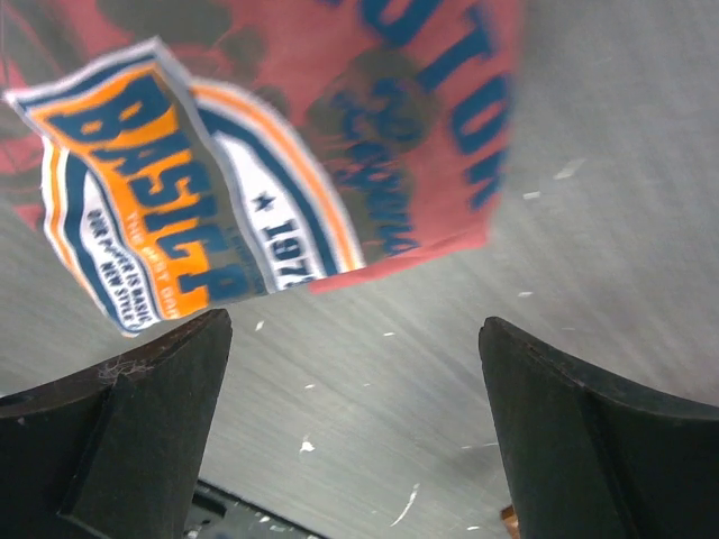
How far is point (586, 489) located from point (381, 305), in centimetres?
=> Just about 15.0 centimetres.
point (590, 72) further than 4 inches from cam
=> yep
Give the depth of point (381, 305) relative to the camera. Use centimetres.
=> The depth is 22.5 centimetres.
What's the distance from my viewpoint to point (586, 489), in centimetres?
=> Roughly 8.0 centimetres.
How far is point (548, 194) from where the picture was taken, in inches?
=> Estimated at 7.2 inches.
